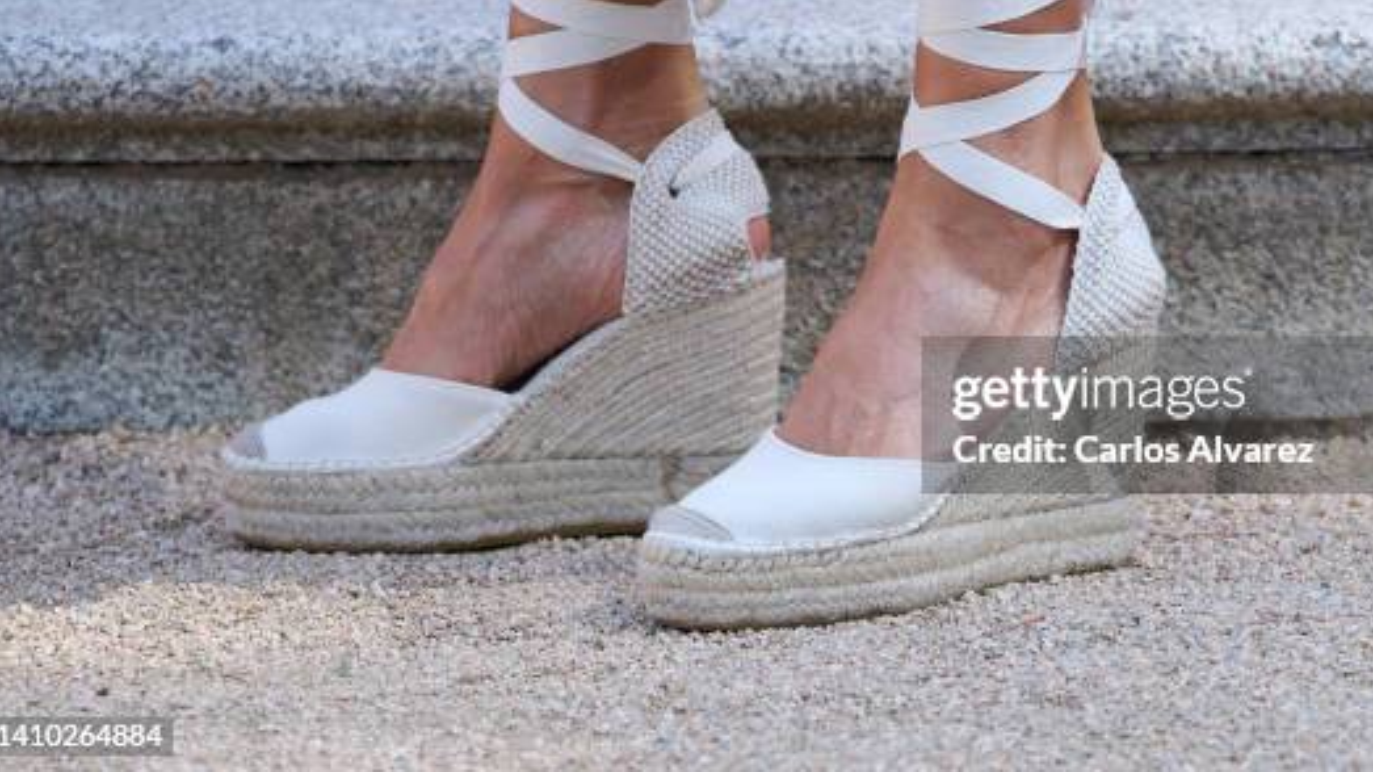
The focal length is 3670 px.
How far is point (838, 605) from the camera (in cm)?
131.1
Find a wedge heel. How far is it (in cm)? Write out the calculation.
Pixel: (549, 442)
Opposite edges: (250, 542), (775, 363)
Span in the image = sqrt((775 - 250)**2 + (542 - 363)**2) = 555 px
Actual span ~ 21.8 cm
Distance = focal length * actual span / span in the image = 3670 * 21.8 / 555 = 144.2 cm
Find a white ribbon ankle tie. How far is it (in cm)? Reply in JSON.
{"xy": [1012, 56], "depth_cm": 133.3}
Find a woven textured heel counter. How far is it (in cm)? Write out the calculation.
Pixel: (691, 221)
Opposite edges: (662, 308), (720, 116)
Span in the image = sqrt((720 - 662)**2 + (308 - 116)**2) = 201 px
Actual span ~ 7.9 cm
Distance = focal length * actual span / span in the image = 3670 * 7.9 / 201 = 144.2 cm
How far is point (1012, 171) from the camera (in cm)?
134.3
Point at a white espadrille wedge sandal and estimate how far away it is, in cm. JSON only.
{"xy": [891, 505], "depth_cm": 131.7}
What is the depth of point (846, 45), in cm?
156.9
